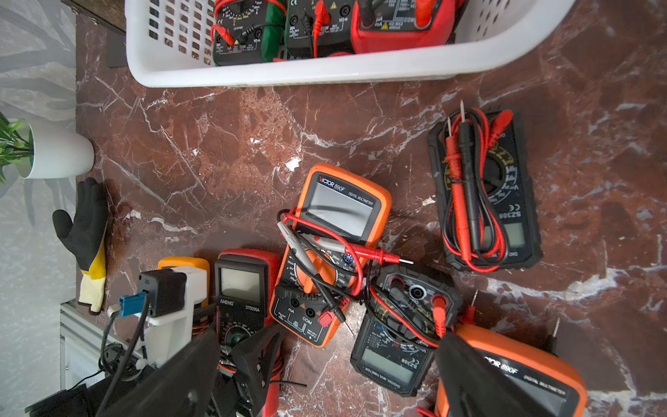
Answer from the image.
the basket located at <505, 31> alignment move from the gripper axis:
87 mm to the right; 110 mm up.
the orange multimeter located at <344, 203> forward distance from tips along the approach axis:
127 mm.
TCP to the basket located at <505, 31> along tool axis:
77 mm.
the orange multimeter located at <344, 203> left-right relation to gripper:
Right.
